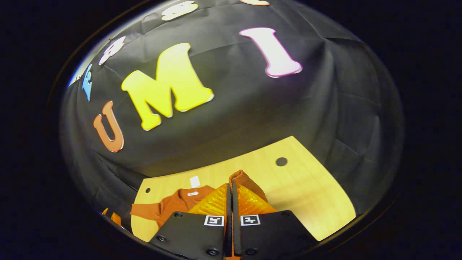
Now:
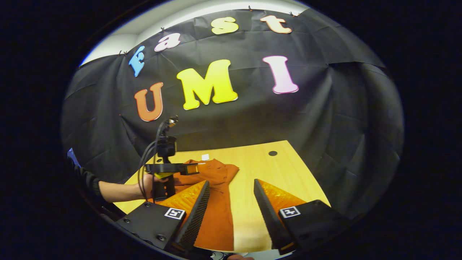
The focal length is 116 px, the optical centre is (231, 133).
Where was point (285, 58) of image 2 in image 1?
[272, 30]
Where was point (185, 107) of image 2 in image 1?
[145, 127]
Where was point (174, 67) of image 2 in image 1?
[118, 76]
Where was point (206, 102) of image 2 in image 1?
[169, 114]
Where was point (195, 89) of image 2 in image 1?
[148, 99]
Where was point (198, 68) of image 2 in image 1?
[145, 67]
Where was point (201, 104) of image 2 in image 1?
[163, 118]
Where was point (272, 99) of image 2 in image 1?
[267, 87]
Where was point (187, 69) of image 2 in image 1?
[131, 74]
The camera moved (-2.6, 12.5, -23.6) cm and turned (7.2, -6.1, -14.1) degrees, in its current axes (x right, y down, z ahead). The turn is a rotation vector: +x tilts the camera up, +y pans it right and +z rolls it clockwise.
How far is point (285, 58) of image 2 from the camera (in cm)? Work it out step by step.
Match in image 1: (272, 30)
Lens distortion: too large to triangulate
Estimated depth: about 53.7 cm
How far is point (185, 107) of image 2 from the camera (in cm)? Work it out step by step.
Match in image 1: (145, 127)
Lens distortion: too large to triangulate
Estimated depth: about 69.1 cm
